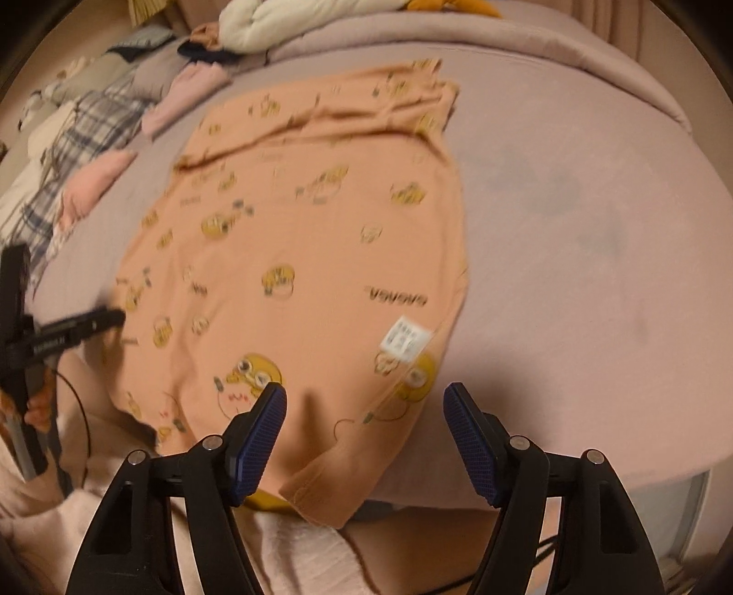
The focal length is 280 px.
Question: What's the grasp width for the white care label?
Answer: around 0.7in

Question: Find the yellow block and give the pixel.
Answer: I don't see the yellow block anywhere in the frame.

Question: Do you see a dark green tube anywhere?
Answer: nope

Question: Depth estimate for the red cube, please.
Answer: I don't see a red cube.

